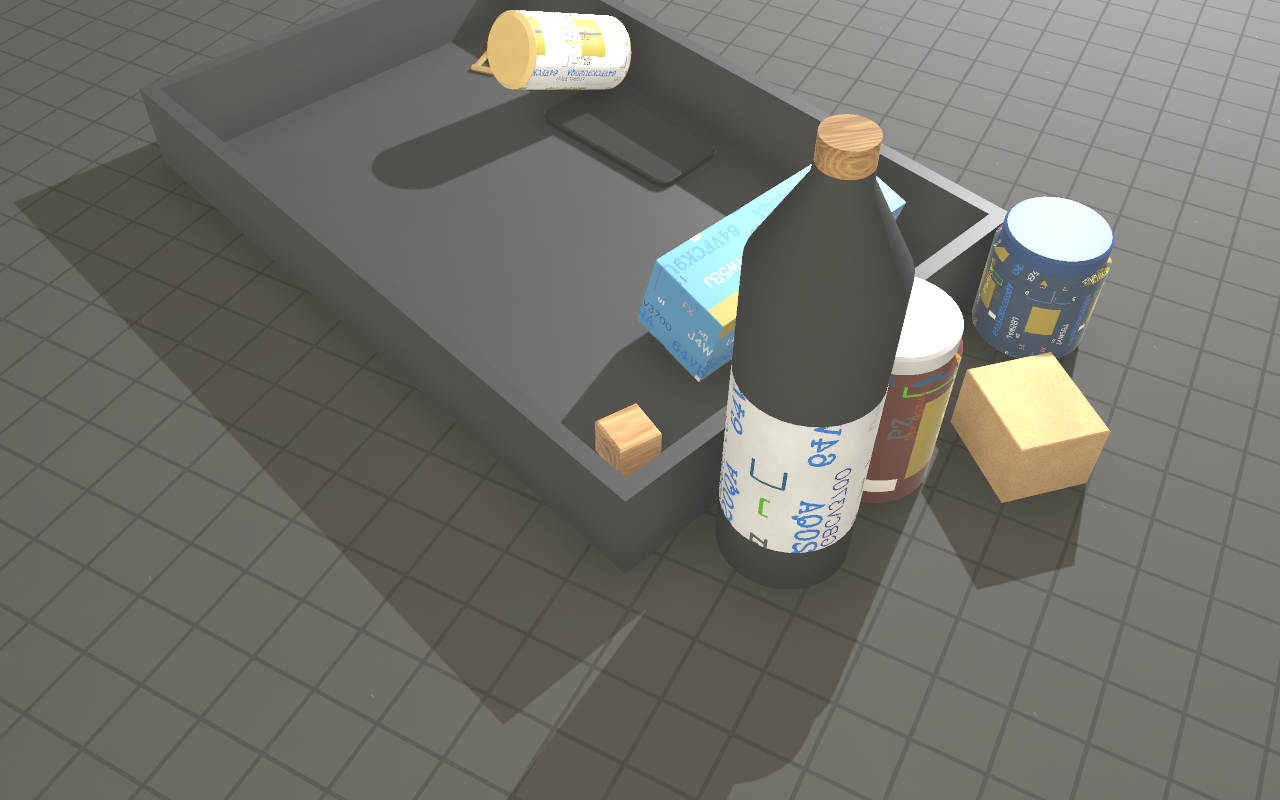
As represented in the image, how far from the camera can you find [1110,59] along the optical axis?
1.17 meters

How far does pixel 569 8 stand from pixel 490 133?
0.17 m

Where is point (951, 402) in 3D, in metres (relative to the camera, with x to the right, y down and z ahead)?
(0.227, 0.002, 0.848)

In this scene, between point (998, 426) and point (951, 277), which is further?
point (951, 277)

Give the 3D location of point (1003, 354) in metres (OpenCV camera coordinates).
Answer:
(0.275, -0.034, 0.882)

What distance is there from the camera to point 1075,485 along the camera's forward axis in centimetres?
79.6

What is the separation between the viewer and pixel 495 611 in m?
0.72

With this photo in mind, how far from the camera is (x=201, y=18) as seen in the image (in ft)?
3.95

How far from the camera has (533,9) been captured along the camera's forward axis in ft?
3.86

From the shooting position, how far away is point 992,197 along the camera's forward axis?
101.4 centimetres

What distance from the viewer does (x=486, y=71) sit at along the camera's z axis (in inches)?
44.51

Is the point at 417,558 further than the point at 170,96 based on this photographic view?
No

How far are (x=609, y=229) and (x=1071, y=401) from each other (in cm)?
39.7

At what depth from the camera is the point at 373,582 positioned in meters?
0.74

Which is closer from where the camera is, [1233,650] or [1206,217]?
[1233,650]

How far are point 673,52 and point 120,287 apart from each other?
512 millimetres

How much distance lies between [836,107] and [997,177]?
0.557ft

